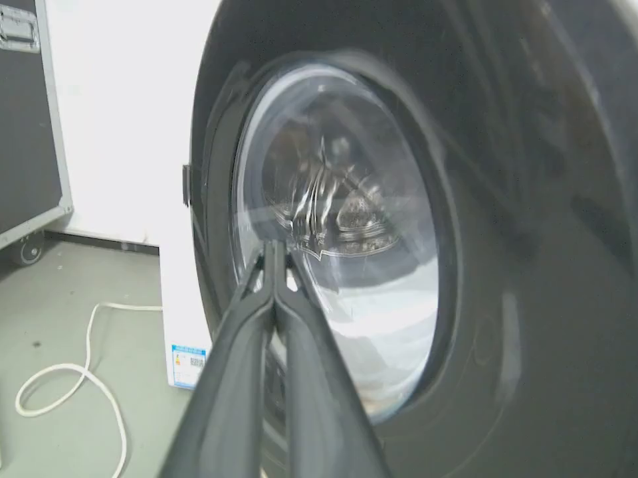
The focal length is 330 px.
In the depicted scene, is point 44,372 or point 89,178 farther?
point 89,178

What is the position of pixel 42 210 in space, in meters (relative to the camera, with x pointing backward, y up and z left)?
(-0.972, 0.092, 0.915)

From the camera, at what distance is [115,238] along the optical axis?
3.789ft

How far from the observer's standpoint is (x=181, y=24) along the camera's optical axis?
388mm

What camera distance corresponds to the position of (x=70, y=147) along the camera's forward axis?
100.4cm

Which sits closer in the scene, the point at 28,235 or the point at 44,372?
the point at 44,372

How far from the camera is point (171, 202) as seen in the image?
48.2 centimetres

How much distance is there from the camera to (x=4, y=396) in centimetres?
59.3

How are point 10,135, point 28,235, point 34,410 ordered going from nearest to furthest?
point 34,410
point 10,135
point 28,235

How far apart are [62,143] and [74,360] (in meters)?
0.738

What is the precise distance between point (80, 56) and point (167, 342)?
91.2 cm

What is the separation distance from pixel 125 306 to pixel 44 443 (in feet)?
1.340

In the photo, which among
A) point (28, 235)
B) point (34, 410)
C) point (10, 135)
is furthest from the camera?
point (28, 235)

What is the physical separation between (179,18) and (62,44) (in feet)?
2.700

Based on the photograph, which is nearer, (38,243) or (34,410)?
(34,410)

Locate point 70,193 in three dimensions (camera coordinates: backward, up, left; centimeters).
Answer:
(-107.6, 16.4, 89.9)

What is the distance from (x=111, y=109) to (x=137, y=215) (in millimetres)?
361

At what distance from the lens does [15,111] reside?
0.794m

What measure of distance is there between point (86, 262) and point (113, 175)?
1.079ft

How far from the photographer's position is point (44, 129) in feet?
2.970

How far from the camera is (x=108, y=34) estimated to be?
855 millimetres

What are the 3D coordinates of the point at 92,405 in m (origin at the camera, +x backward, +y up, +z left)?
(-0.610, -0.341, 0.458)

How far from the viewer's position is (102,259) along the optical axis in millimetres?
1110
